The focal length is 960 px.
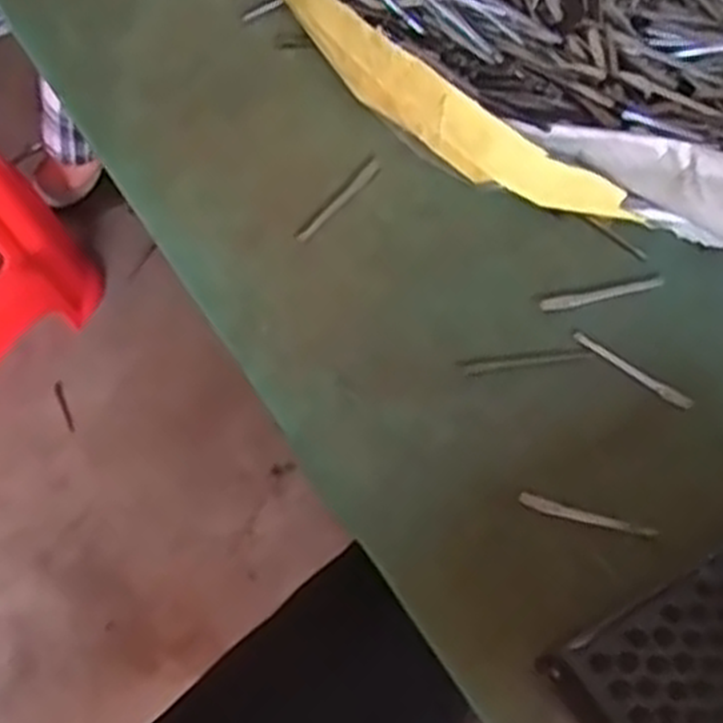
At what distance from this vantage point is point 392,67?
21.17 inches

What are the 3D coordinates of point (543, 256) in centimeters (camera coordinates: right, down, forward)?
(9.8, -5.6, 52.7)

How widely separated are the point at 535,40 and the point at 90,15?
27.5 cm

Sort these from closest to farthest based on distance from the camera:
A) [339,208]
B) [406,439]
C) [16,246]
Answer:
[406,439]
[339,208]
[16,246]

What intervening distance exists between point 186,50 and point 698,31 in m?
0.305

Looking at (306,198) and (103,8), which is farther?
(103,8)

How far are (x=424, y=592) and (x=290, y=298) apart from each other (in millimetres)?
176

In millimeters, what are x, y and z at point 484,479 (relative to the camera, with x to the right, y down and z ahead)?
(60, 58, 470)

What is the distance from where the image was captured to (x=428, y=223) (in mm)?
544

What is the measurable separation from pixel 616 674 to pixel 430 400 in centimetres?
16.9

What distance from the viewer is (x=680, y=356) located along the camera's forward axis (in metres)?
0.506

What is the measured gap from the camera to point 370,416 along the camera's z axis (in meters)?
0.487

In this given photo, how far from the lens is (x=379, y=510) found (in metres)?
0.462

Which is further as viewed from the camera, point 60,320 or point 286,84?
point 60,320

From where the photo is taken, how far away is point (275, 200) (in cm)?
55.4

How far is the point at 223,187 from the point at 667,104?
0.817 feet

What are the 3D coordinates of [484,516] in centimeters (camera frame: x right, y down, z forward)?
(5.9, 7.5, 46.1)

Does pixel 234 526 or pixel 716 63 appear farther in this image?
pixel 234 526

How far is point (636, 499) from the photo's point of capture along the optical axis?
1.538ft

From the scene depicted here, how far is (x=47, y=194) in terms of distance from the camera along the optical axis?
1180 mm

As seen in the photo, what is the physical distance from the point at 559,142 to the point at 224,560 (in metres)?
0.686

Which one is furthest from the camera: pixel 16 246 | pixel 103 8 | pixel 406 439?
pixel 16 246

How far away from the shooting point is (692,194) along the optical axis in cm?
49.3
